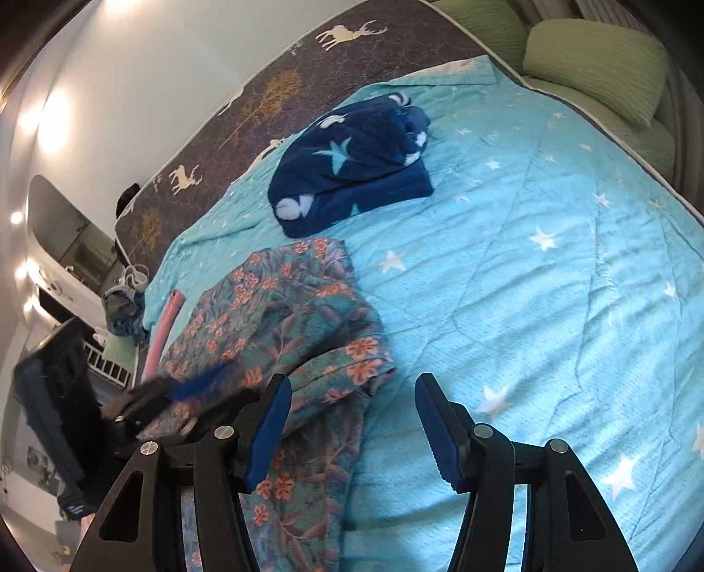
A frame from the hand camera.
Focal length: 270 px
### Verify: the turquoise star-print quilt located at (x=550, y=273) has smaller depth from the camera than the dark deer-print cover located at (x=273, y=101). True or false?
True.

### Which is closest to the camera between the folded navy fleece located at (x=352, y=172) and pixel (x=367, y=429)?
Pixel (x=367, y=429).

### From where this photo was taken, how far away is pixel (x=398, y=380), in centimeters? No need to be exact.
16 centimeters.

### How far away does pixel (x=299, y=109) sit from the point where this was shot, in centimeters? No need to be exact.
77 centimeters.

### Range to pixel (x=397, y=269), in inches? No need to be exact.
9 inches.

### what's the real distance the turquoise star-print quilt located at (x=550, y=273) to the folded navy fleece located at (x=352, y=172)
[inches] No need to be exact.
8 inches.

